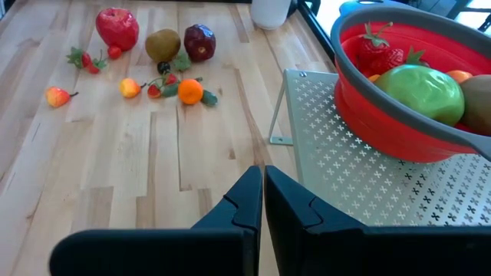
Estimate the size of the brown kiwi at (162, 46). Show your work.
Real span ≈ 6.9 cm
Opposite edges: (147, 54), (179, 38)
Span in pixels = sqrt((179 - 147)^2 + (54 - 38)^2) = 36 px
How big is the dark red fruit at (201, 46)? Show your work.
Real span ≈ 7.0 cm
Opposite edges: (194, 24), (205, 59)
Span in pixels = sqrt((205 - 194)^2 + (59 - 24)^2) = 37 px
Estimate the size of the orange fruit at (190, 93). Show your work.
Real span ≈ 4.2 cm
Opposite edges: (190, 79), (190, 103)
Span in pixels = 103 - 79 = 24 px
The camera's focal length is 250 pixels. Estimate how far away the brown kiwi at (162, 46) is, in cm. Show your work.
Distance = focal length * real span / span in pixels = 250 * 6.9 / 36 = 47.9 cm
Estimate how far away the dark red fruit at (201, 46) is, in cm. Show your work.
Distance = focal length * real span / span in pixels = 250 * 7.0 / 37 = 47.3 cm
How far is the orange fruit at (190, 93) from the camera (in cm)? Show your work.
Distance = focal length * real span / span in pixels = 250 * 4.2 / 24 = 43.8 cm
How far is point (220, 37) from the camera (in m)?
0.591
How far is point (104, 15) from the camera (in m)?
0.475
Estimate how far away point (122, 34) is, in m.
0.484
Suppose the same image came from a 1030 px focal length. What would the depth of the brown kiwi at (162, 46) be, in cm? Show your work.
Distance = focal length * real span / span in pixels = 1030 * 6.9 / 36 = 197.4 cm
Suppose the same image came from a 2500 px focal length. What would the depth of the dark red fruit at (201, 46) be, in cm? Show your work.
Distance = focal length * real span / span in pixels = 2500 * 7.0 / 37 = 473.0 cm
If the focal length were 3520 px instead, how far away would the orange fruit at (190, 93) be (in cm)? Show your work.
Distance = focal length * real span / span in pixels = 3520 * 4.2 / 24 = 616.0 cm
